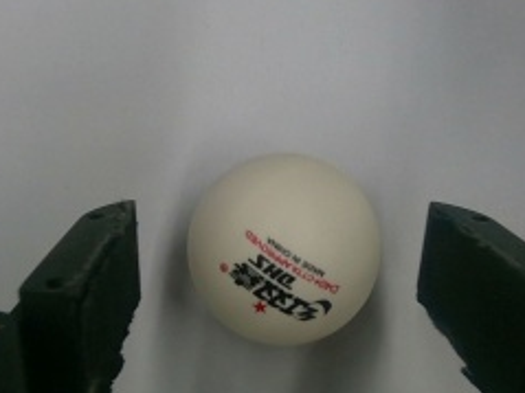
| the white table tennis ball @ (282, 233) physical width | 3.3 centimetres |
